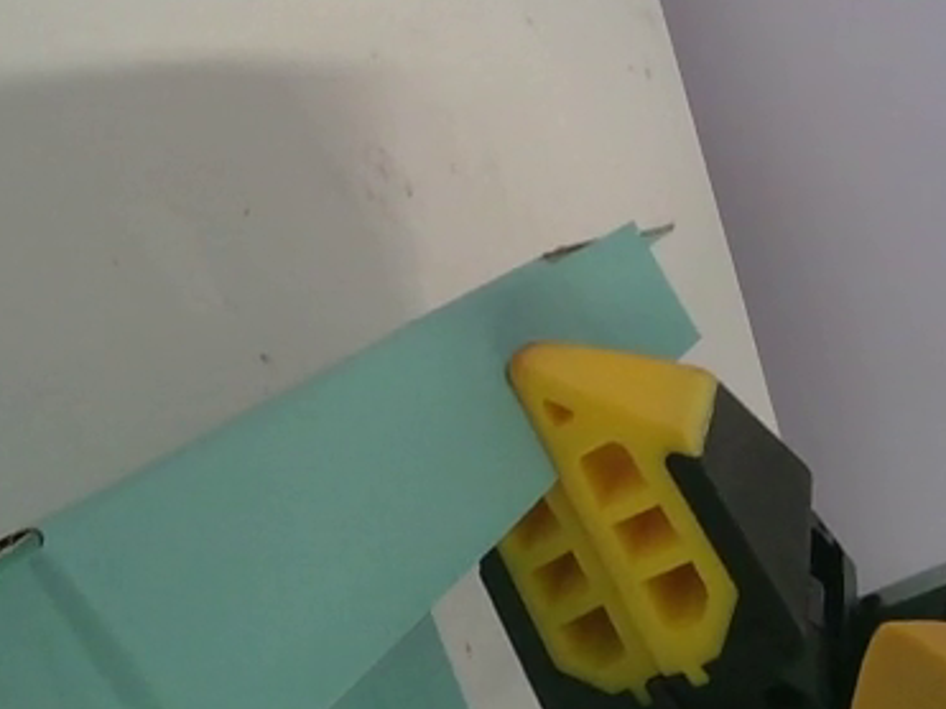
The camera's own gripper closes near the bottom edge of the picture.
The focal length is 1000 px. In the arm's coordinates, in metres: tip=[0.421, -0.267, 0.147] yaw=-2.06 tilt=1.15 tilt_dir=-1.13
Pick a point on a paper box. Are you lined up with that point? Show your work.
Paper box: at (299, 513)
Going straight down, the gripper lands at: (118, 680)
Gap right in the picture ≈ 0.024 m
Gap up in the picture ≈ 0.022 m
Picture right, in the arm's axes = (cos(yaw), sin(yaw)) = (cos(-2.06), sin(-2.06)) = (-0.470, -0.883)
Picture up, in the arm's axes = (-sin(yaw), cos(yaw)) = (0.883, -0.470)
Move = gap right × picture right + gap up × picture up = 0.024 × (-0.470, -0.883) + 0.022 × (0.883, -0.470) = (0.008, -0.032) m
Target = tip + move = (0.421, -0.267) + (0.008, -0.032) = (0.429, -0.299) m
Length of the move = √(0.008² + (-0.032)²) = 0.033 m
Lined up (within 0.02 m)? 0.033 ≥ 0.02, so no
